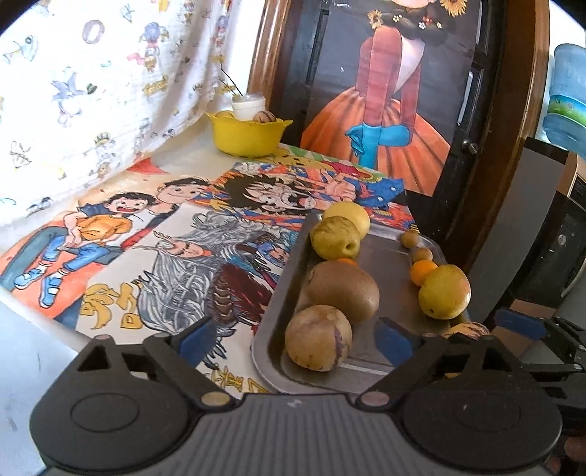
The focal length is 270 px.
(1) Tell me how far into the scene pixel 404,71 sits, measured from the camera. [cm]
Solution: Approximately 78.5 centimeters.
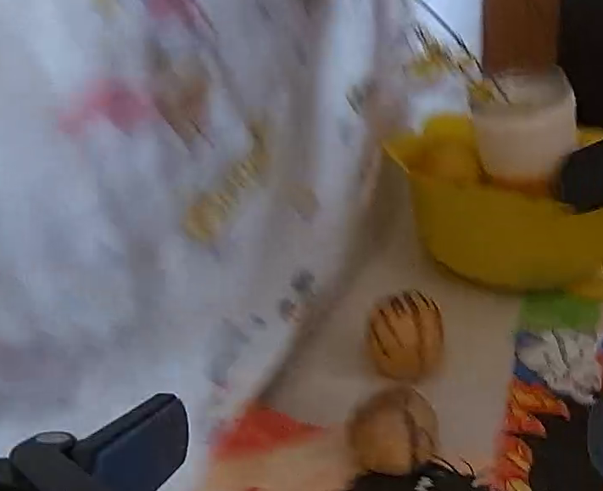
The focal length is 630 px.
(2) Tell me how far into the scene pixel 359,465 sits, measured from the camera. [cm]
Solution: Approximately 32.6 centimeters.
